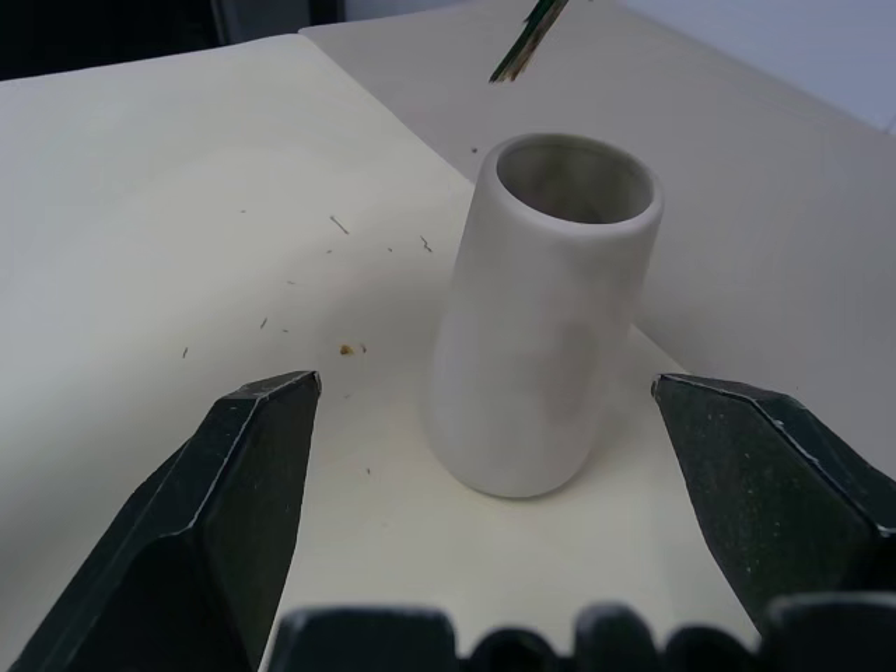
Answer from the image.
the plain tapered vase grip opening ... 6.8 cm.
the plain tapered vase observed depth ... 20.0 cm.
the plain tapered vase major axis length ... 15.5 cm.
